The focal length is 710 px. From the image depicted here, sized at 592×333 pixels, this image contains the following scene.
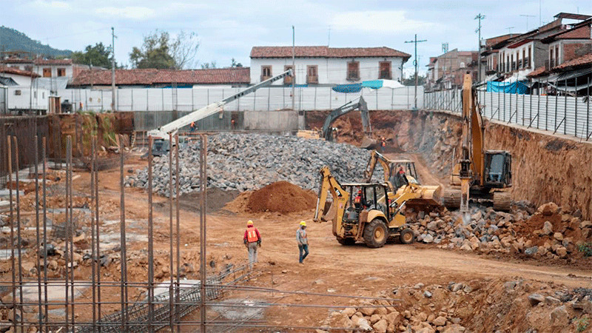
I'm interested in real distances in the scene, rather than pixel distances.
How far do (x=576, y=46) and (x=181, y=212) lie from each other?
81.3ft

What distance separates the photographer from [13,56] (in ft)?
238

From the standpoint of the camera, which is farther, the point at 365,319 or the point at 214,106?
the point at 214,106

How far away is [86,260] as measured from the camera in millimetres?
19219

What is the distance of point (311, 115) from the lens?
58250mm

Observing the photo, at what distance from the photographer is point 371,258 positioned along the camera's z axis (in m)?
19.7

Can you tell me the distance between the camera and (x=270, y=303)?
1490 cm

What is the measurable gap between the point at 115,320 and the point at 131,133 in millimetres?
43288

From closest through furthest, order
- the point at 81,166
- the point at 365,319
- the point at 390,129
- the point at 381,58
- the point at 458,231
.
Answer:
the point at 365,319
the point at 458,231
the point at 81,166
the point at 390,129
the point at 381,58

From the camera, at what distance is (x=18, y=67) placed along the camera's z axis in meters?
73.1

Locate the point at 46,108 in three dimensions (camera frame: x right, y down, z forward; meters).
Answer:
(-17.62, -4.10, 50.19)

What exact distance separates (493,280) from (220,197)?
1807cm

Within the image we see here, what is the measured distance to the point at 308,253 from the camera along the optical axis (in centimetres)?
1958

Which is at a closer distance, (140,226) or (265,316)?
(265,316)

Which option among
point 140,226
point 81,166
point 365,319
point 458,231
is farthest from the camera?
point 81,166

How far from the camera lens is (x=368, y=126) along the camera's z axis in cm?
5506

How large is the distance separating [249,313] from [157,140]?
2933cm

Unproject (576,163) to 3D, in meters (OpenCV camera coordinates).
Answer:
(8.25, -0.10, 20.95)

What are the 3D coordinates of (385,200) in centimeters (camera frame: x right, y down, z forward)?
(267, 102, 2116)

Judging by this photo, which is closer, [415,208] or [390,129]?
[415,208]

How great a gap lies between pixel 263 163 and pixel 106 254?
58.6 ft

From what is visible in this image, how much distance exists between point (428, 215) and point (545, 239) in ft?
14.5

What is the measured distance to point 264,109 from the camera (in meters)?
59.8
